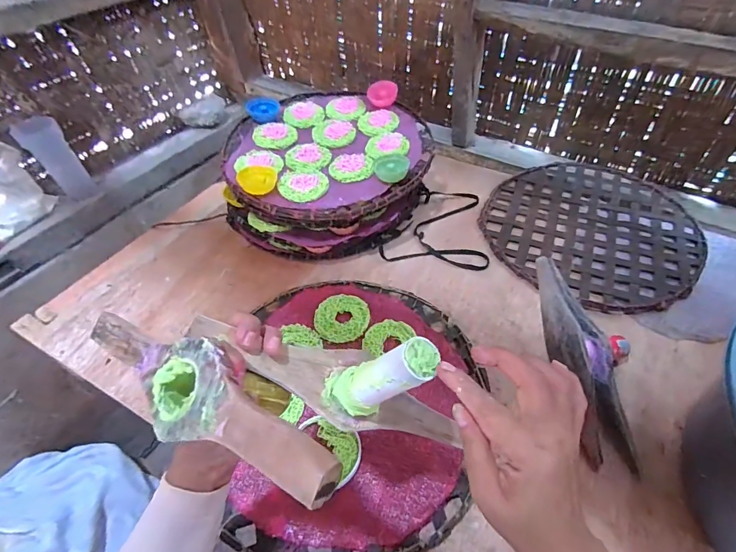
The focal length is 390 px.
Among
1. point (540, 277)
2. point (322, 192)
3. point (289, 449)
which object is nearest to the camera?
point (289, 449)

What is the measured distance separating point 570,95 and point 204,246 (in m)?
0.813

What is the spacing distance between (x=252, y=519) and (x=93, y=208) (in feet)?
2.974

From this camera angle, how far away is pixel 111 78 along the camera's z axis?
103.6 cm

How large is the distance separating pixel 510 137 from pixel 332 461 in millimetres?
951

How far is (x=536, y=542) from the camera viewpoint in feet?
0.718

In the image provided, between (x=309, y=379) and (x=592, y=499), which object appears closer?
(x=309, y=379)

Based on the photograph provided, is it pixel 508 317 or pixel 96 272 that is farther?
pixel 96 272

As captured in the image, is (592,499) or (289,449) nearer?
(289,449)

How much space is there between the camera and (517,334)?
0.573 meters

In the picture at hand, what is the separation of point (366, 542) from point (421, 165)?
0.559m

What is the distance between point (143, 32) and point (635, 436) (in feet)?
4.410

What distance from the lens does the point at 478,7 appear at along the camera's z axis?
0.748 m

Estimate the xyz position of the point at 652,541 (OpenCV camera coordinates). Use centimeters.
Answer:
(31.8, 29.7, 40.1)

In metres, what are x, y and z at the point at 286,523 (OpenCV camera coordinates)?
(-0.088, 0.273, 0.429)

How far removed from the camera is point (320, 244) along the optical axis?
2.214 feet

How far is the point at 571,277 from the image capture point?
631 millimetres

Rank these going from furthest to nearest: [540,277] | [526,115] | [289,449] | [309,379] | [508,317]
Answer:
[526,115] > [508,317] > [540,277] > [309,379] > [289,449]

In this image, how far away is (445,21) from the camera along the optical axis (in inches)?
35.21

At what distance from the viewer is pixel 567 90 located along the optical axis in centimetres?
83.6

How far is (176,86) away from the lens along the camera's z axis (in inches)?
46.14

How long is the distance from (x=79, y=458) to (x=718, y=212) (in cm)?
159.1

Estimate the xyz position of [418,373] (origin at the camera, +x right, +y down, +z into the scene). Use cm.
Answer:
(3.5, 6.7, 26.3)
